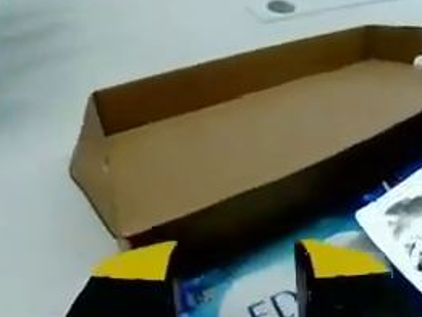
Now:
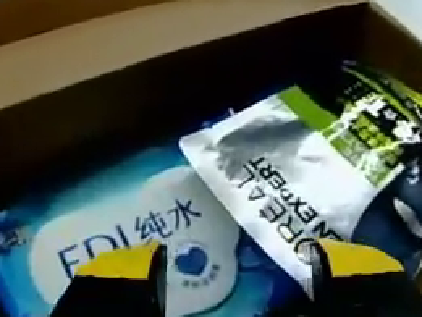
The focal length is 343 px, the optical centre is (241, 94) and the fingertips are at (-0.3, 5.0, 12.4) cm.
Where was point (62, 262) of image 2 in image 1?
[251, 315]
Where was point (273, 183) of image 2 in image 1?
out of view
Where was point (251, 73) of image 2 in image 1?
[399, 151]
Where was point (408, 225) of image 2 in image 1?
out of view
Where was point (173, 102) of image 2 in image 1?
[337, 179]
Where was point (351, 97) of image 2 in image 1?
out of view
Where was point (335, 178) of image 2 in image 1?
out of view
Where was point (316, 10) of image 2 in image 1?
out of view
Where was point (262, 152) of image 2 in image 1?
[417, 218]
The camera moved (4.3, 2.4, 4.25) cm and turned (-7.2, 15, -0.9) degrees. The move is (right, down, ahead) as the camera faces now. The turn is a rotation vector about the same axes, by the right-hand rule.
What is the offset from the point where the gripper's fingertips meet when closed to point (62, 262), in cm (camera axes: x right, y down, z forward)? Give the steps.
In image 1: (251, 315)
Lens distortion: too large to triangulate
Depth by eye ≈ 13.1 cm
Right of the camera ≈ -8.4 cm
Down from the camera ≈ 7.9 cm
From the fingertips = (right, down, depth) − fingertips = (-8.4, 7.9, 13.1) − (-0.3, 5.0, 12.4) = (-8.1, 2.9, 0.7) cm
Is that point where the fingertips would close? no
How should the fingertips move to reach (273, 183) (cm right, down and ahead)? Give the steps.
In image 1: out of view, so can't triangulate
Depth by eye ≈ 14.7 cm
Right of the camera = (x − centre x) × depth ÷ focal length = (273 − 241) × 14.7 ÷ 343 = 1.4 cm
Down from the camera = (y − centre y) × depth ÷ focal length = (183 − 94) × 14.7 ÷ 343 = 3.8 cm
From the fingertips = (right, down, depth) − fingertips = (1.4, 3.8, 14.7) − (-0.3, 5.0, 12.4) = (1.7, -1.2, 2.3) cm
Is that point where the fingertips would close? no
